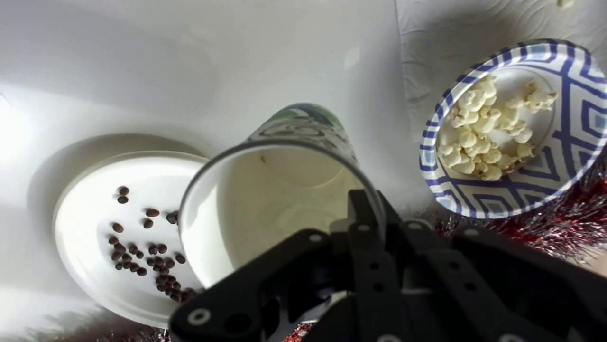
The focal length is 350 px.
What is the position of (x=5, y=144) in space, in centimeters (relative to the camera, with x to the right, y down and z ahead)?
(-25.3, -2.4, 29.3)

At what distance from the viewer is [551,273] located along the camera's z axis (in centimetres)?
10.0

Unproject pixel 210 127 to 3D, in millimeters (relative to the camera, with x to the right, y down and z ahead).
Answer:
(-81, -39, 294)

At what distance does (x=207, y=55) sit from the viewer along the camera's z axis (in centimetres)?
26.5

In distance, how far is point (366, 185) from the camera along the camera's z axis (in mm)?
135

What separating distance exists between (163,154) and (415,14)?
0.23m

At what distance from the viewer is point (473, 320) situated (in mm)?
76

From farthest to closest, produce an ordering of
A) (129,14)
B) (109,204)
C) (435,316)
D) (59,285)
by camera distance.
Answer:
(59,285) > (109,204) > (129,14) > (435,316)

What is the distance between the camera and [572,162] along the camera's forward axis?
0.921 ft

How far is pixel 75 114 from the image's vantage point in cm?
28.4

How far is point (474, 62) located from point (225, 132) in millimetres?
210

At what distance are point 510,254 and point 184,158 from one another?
0.25 m

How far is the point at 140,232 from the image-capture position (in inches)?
13.44

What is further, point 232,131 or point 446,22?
point 232,131

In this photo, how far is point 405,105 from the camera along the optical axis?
0.953 ft

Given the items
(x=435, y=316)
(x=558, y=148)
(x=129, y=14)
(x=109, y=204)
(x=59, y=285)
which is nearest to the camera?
(x=435, y=316)

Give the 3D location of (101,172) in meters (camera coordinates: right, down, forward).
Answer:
(-0.172, -0.001, 0.292)

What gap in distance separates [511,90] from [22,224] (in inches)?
17.98

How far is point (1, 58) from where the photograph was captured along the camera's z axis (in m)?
0.26

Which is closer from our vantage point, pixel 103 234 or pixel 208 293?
pixel 208 293

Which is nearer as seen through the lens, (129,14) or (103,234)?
(129,14)

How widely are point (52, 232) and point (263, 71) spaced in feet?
0.80

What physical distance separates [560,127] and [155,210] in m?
0.36
